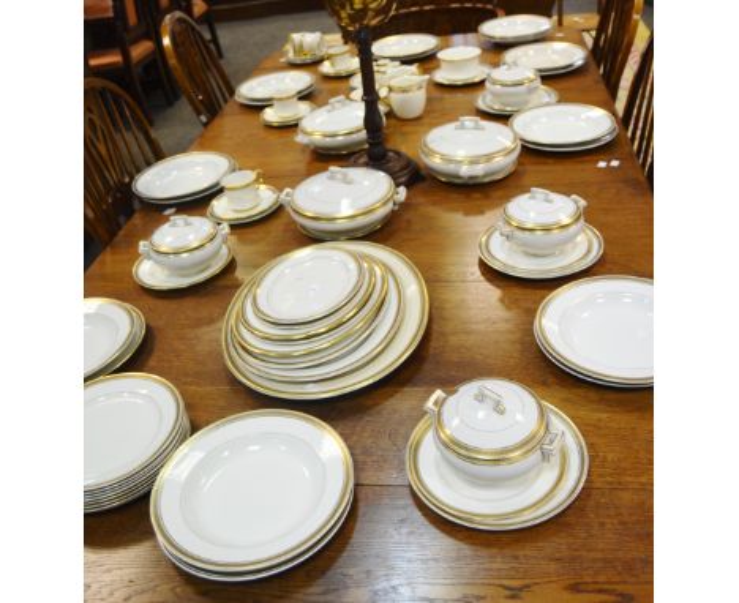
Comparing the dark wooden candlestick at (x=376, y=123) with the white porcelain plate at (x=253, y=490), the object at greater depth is the dark wooden candlestick.
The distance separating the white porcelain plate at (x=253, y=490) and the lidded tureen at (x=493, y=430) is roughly 1.1 feet.
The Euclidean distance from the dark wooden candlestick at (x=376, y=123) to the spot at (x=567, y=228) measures 1.8 feet.
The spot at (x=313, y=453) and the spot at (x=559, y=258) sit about 1.9 feet from each other.
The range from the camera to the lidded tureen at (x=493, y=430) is 3.9 feet.
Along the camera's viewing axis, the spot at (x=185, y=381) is 4.9 feet out.
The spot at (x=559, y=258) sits 5.3 feet from the camera.
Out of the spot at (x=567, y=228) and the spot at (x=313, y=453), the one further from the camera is the spot at (x=567, y=228).
